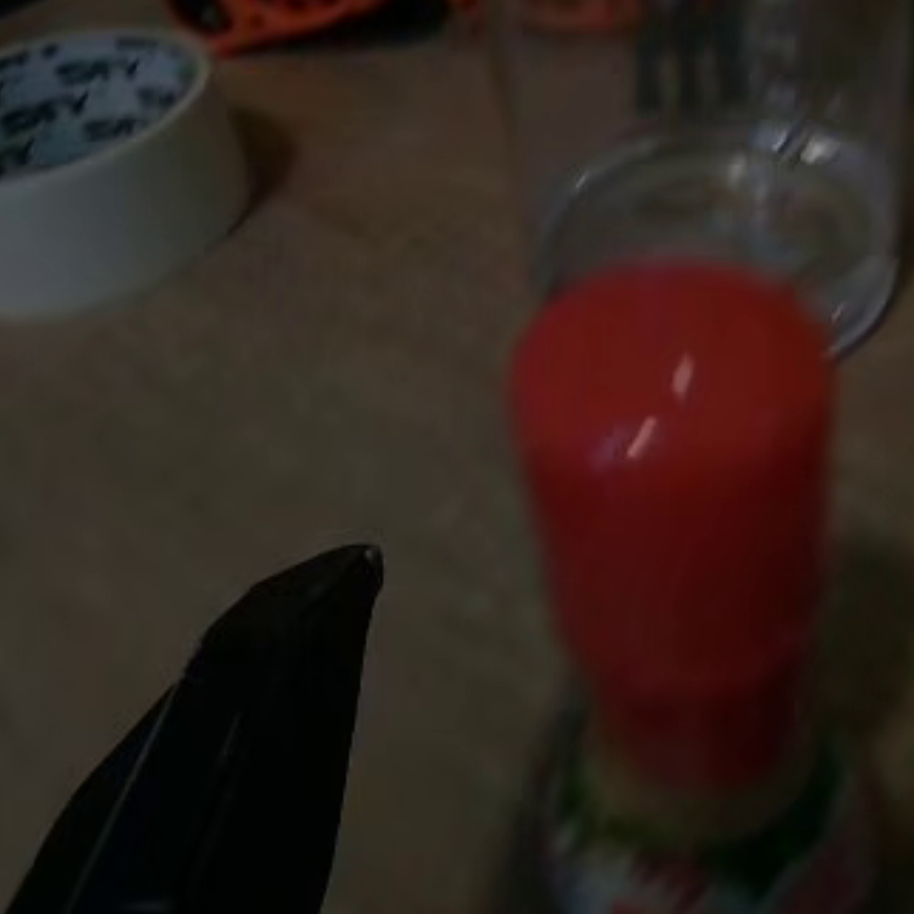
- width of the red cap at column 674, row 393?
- 2 centimeters.
